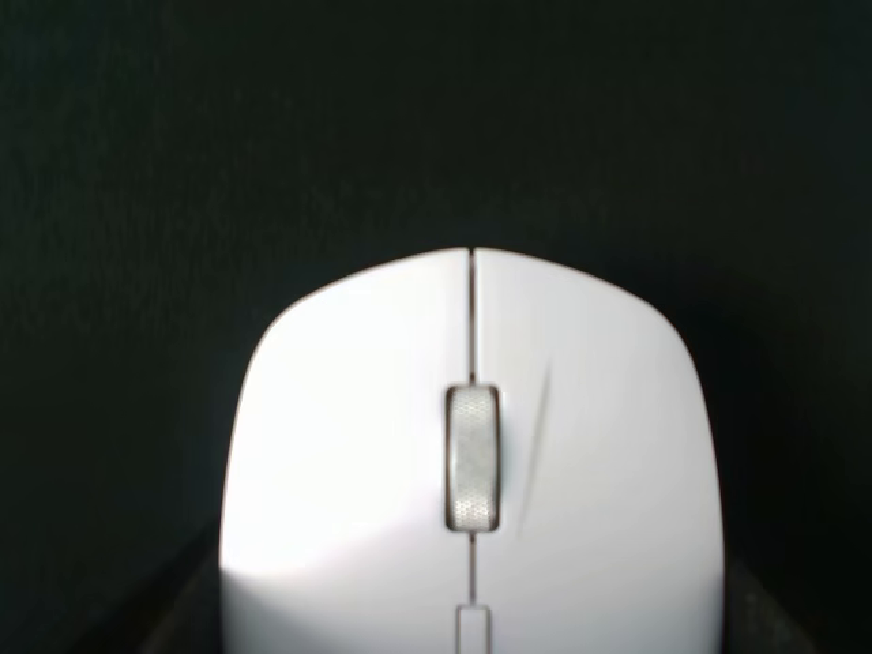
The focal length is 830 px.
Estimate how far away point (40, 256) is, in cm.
12.2
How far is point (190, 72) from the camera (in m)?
0.117
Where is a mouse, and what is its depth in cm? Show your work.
Position in the image: (473, 466)
Endpoints: (230, 450), (713, 450)
Apparent span = 713 − 230 = 483 px
Real span ≈ 5.5 cm
Distance = focal length × real span ÷ apparent span = 830 × 5.5 ÷ 483 = 9.5 cm
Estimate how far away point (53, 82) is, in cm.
11.7
